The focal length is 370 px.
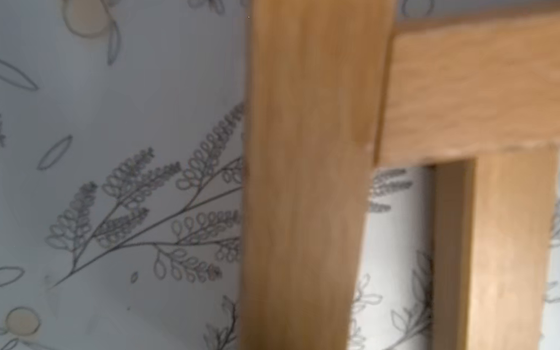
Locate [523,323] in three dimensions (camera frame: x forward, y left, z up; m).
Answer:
(0.085, -0.054, -0.031)

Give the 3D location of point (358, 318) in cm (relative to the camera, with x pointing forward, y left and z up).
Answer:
(9.7, -2.0, -3.5)

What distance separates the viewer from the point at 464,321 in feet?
0.274

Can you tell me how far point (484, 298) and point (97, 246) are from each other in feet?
0.293

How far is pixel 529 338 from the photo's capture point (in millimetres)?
86

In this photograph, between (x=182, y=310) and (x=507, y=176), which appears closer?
(x=507, y=176)

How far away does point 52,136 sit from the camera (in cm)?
8.3

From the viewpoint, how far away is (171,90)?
81 millimetres

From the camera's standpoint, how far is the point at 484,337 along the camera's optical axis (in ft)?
0.277

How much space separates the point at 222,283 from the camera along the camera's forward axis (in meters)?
0.093

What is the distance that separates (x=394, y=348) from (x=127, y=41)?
0.316 feet

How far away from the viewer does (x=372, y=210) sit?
0.295 feet

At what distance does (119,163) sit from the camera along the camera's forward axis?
0.278ft

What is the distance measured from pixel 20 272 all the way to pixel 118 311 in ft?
0.083

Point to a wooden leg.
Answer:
[311, 128]
